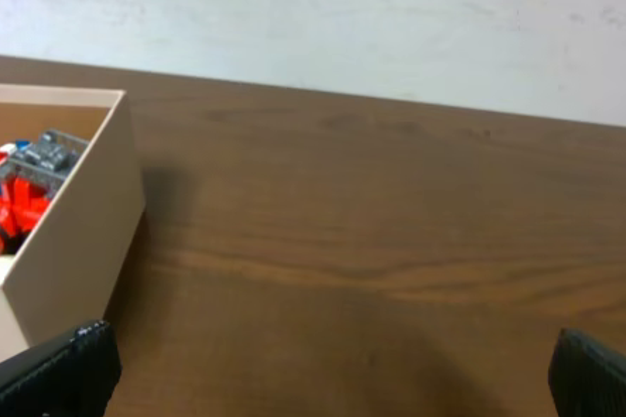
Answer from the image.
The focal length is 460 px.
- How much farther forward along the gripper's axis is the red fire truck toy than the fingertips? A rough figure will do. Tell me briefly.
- 19 centimetres.
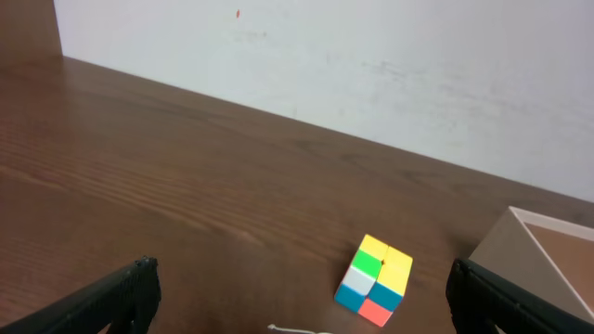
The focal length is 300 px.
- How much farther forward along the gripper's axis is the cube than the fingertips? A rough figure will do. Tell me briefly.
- 12 centimetres.
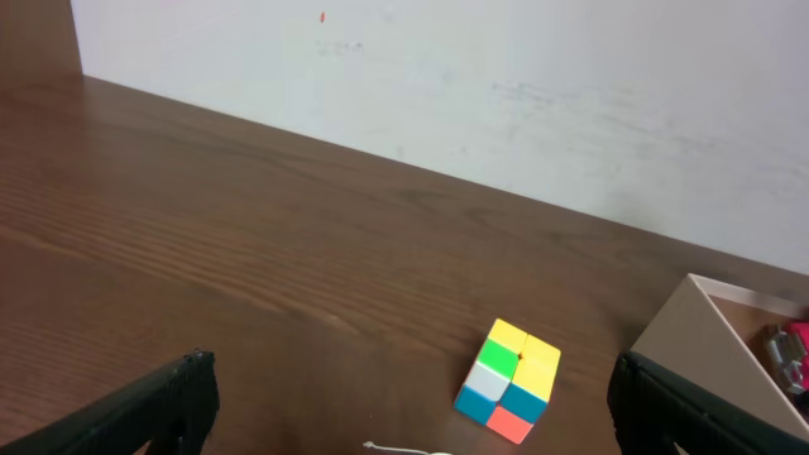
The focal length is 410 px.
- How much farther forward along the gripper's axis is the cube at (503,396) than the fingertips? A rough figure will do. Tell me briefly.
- 12 centimetres.
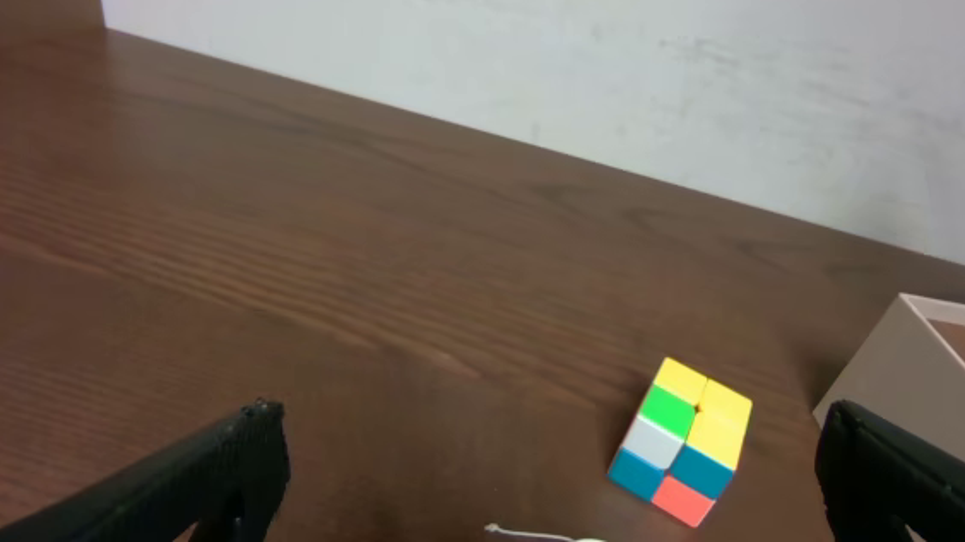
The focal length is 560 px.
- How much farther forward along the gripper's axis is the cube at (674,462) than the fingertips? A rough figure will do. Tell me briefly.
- 12 centimetres.
